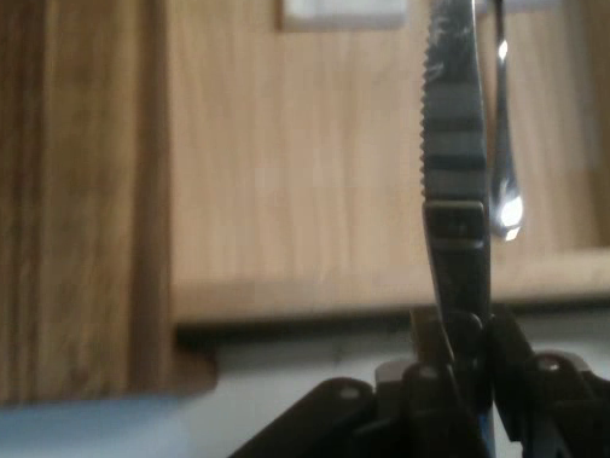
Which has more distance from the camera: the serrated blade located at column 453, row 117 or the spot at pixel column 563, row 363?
The serrated blade located at column 453, row 117.
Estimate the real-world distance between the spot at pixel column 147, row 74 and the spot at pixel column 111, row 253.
About 0.080 m.
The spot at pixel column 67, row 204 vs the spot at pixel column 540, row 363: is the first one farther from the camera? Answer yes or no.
Yes.
